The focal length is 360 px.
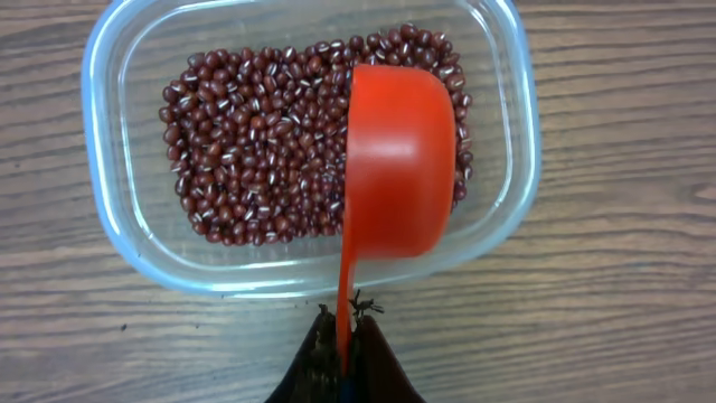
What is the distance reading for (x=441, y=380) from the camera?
20.3 cm

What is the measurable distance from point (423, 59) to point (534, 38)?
90mm

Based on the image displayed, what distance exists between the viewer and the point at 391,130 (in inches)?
3.57

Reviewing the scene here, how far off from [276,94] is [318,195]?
0.049 meters

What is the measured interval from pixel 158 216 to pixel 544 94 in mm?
225

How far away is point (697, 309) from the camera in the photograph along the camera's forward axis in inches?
8.41

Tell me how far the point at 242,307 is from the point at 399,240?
0.429 feet

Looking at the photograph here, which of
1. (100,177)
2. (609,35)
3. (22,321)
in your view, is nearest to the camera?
(100,177)

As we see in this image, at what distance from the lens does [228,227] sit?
0.166 m

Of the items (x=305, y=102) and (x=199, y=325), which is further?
(x=199, y=325)

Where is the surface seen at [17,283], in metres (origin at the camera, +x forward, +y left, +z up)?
(0.189, 0.177, -0.044)

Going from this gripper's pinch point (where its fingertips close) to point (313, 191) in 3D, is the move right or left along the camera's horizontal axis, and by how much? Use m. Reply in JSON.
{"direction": "left", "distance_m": 0.019}

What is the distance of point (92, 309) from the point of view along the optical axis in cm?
19.1

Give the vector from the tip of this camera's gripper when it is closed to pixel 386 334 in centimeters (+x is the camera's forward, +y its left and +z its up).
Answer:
(10.7, -1.8, -4.0)

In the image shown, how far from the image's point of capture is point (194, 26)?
0.196 m

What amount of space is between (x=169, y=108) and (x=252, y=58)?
4.2 cm

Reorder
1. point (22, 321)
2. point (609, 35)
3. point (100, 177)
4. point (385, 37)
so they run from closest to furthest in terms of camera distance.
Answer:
point (100, 177), point (385, 37), point (22, 321), point (609, 35)

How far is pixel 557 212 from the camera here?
20.8cm

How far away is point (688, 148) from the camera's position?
0.213 meters

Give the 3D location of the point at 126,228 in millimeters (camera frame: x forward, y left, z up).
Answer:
(122, 77, -10)

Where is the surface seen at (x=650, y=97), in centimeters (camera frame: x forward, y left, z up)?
(21.2, -17.4, 6.0)

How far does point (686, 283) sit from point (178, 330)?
29.2 centimetres

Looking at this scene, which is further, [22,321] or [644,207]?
[644,207]

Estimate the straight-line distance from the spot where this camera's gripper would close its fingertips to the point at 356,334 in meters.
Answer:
0.017

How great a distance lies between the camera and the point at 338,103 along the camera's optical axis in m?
0.164

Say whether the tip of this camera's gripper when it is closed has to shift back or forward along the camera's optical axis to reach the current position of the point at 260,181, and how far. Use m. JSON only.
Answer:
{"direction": "forward", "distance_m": 0.070}

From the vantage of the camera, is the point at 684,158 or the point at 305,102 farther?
the point at 684,158
